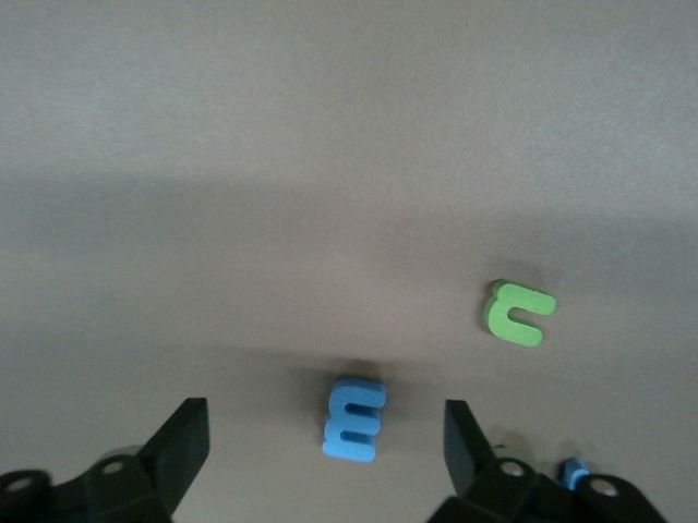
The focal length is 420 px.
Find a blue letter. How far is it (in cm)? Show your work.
Location: (353, 416)
Endpoints: (345, 459), (361, 378)
Apparent span = sqrt((361 - 345)^2 + (459 - 378)^2) = 83 px
True span ≈ 3.9 cm
Depth = focal length * true span / apparent span = 420 * 3.9 / 83 = 19.7 cm
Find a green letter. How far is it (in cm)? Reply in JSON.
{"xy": [501, 316], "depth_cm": 17.0}
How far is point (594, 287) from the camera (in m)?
0.174
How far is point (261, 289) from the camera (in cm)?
18.2
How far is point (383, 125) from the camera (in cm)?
16.5
